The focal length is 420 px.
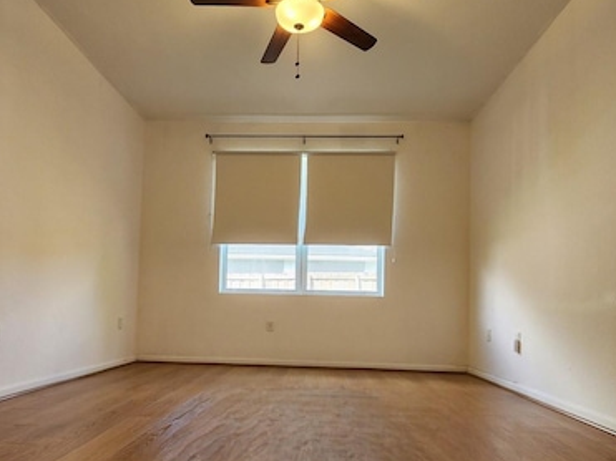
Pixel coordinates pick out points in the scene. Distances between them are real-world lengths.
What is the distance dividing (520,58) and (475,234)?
1.45 meters

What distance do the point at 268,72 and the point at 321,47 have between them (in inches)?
20.9

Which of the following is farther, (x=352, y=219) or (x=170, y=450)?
(x=352, y=219)

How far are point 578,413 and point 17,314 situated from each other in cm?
323

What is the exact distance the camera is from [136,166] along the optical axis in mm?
4278

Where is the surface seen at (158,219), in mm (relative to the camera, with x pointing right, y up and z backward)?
(-1527, 78, -4324)

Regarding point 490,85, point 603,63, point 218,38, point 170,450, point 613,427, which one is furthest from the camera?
point 490,85

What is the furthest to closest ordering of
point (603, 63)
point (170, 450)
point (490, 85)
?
1. point (490, 85)
2. point (603, 63)
3. point (170, 450)

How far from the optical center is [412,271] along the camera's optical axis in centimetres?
420

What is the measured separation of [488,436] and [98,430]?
5.57 feet

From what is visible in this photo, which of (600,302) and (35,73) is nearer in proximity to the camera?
(600,302)

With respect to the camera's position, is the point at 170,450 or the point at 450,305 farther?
the point at 450,305

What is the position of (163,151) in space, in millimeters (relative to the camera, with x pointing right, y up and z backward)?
(-1483, 764, -4448)

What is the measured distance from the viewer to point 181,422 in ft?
6.05

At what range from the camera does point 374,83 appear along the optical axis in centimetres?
374

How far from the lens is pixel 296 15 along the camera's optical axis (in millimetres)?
2356

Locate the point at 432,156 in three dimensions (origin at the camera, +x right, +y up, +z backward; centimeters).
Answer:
(121, 68, -439)

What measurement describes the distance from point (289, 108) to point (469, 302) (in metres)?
2.51

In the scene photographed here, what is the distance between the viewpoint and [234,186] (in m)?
4.32

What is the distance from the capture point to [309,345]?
4066mm

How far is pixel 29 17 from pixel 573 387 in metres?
3.84

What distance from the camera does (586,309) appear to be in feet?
7.47

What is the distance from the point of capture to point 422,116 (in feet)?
14.3
